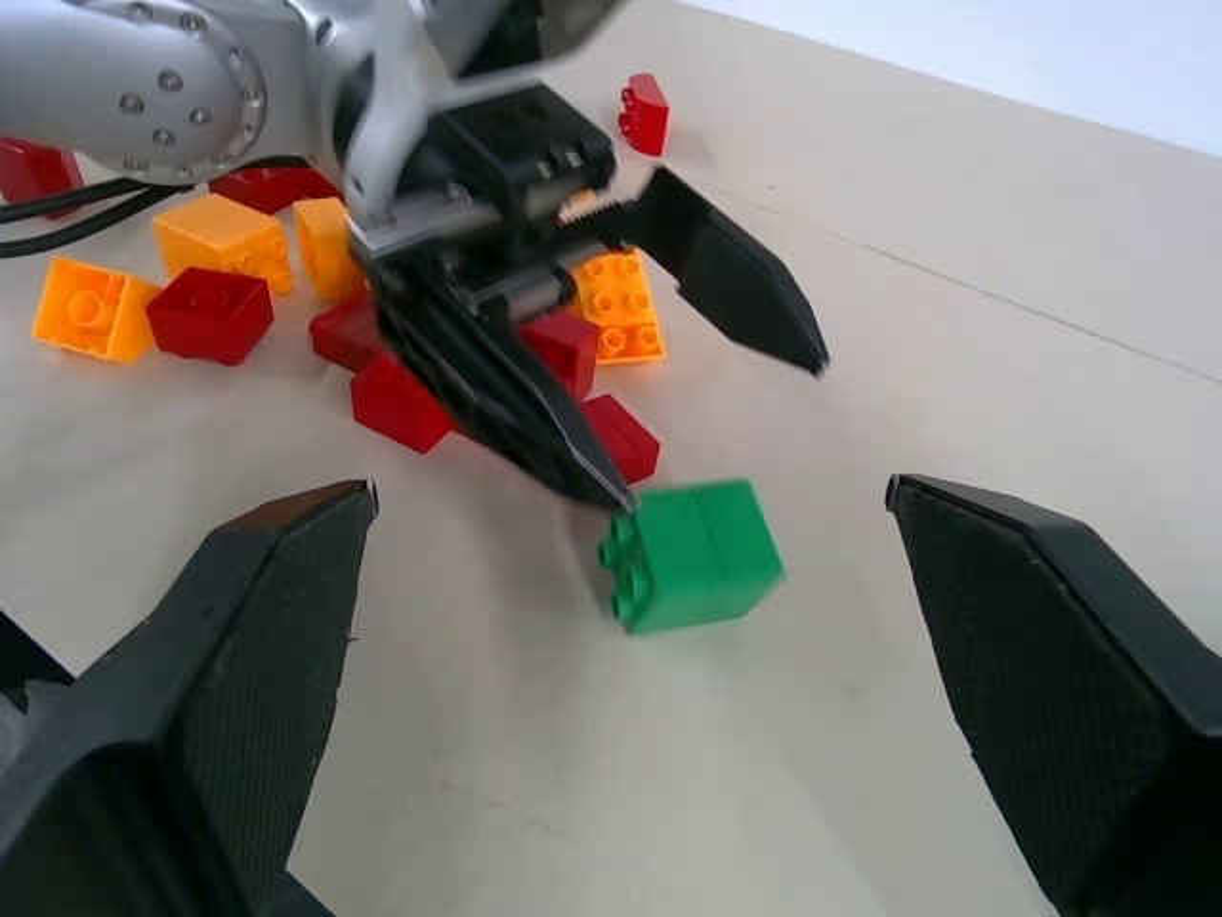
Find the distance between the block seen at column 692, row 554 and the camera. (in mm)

201mm

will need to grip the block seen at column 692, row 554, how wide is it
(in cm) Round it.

5cm

